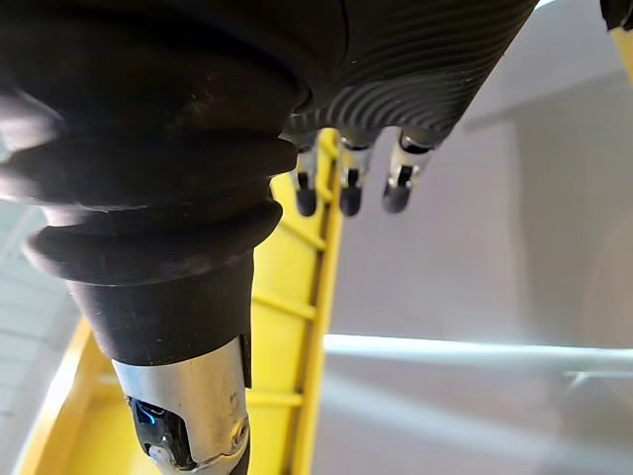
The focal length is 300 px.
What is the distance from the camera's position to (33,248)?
58 millimetres

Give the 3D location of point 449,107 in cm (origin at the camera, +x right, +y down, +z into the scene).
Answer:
(4.4, -4.4, 9.2)

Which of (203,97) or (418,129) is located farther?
(418,129)

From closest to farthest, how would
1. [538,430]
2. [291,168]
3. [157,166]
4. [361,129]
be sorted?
[157,166]
[291,168]
[361,129]
[538,430]

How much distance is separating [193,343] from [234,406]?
32mm

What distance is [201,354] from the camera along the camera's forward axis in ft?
0.262

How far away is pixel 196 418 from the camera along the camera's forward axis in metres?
0.088

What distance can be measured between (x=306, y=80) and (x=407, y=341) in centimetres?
98.8

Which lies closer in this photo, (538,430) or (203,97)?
(203,97)

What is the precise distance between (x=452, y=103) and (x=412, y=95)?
0.015 metres

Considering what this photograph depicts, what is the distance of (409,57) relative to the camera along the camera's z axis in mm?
71

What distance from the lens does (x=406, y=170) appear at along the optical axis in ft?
0.491

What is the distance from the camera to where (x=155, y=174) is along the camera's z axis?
0.050 metres

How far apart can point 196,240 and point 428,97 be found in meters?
0.076

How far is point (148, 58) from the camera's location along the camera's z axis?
44 millimetres

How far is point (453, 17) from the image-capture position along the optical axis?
2.44 inches

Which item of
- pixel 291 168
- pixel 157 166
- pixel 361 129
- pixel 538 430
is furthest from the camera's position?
pixel 538 430

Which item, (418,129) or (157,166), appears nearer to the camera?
(157,166)

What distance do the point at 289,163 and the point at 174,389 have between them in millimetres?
68

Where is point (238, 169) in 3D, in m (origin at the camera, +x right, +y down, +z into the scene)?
(-0.014, -0.016, 0.059)

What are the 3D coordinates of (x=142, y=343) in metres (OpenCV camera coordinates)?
(-0.041, 0.024, 0.074)

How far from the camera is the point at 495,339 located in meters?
0.816

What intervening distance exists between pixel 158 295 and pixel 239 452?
68 millimetres
